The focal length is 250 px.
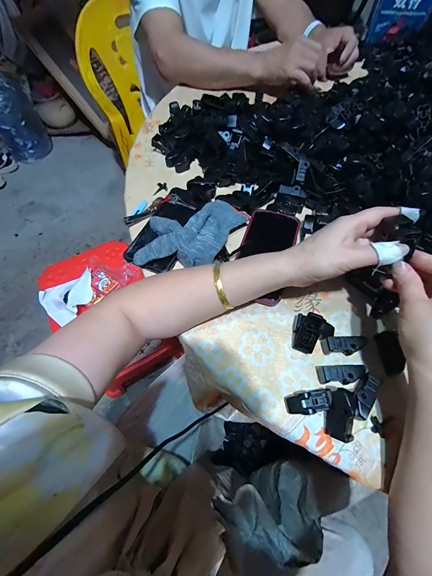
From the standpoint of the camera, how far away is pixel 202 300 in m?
0.313

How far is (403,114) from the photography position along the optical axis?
1.233 feet

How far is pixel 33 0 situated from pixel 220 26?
77.97 inches

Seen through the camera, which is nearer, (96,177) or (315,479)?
(315,479)

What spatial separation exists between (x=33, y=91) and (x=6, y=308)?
1.712 metres

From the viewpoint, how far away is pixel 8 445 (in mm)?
161

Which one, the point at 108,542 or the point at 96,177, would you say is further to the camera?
the point at 96,177

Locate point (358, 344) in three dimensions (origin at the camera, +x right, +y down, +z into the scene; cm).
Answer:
(16.8, 6.6, 30.0)

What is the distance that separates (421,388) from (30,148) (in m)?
2.476

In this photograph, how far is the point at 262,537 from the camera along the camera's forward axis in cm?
43.0

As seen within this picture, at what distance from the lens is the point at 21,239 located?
1510 mm

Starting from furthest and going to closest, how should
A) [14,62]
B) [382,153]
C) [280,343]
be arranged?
[14,62] > [382,153] > [280,343]

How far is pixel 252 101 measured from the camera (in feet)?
1.938

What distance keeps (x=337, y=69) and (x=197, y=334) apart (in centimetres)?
72.8

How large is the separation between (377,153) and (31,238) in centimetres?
174.6

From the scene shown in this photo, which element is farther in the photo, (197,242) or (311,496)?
(311,496)

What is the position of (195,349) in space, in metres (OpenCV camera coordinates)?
(-0.025, 0.078, 0.322)

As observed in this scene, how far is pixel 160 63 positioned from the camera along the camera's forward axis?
637 mm

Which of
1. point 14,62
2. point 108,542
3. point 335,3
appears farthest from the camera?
point 14,62

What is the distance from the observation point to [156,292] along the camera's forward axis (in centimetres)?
30.9

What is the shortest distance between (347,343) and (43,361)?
1.024 feet

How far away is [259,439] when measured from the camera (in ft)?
2.607

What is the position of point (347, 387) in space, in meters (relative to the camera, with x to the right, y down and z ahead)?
(0.153, 0.116, 0.297)
